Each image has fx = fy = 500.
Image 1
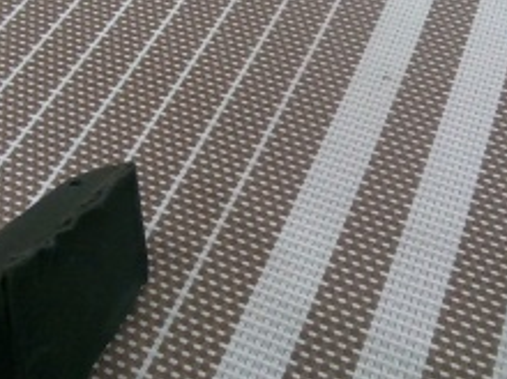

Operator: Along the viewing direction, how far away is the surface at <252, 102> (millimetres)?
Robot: around 115 millimetres
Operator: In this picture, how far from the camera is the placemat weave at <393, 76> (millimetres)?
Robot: around 113 millimetres
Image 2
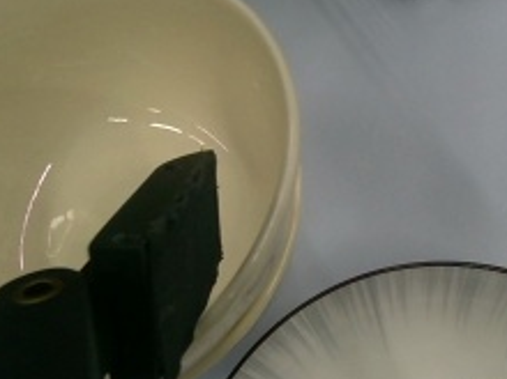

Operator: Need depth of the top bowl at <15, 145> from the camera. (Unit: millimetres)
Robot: around 189 millimetres
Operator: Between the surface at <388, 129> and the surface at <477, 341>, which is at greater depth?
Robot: the surface at <388, 129>
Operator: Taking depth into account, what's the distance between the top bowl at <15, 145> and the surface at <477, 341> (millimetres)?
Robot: around 184 millimetres
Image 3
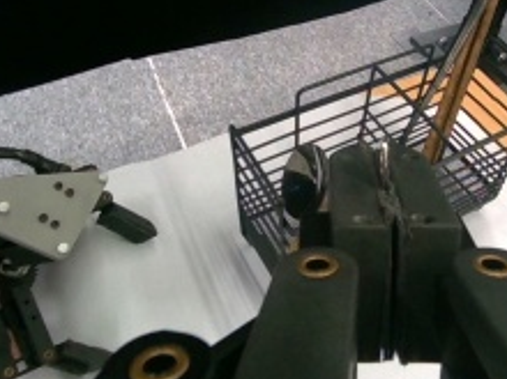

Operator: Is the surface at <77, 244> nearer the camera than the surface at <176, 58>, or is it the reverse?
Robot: the surface at <77, 244>
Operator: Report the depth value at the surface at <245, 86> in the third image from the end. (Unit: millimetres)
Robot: around 117 millimetres
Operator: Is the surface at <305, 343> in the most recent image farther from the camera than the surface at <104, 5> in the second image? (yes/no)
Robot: no
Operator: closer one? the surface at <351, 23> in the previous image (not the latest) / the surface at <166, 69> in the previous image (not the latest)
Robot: the surface at <166, 69> in the previous image (not the latest)
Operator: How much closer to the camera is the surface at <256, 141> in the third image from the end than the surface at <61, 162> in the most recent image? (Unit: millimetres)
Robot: 1206 millimetres
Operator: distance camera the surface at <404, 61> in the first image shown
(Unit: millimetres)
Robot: around 115 millimetres
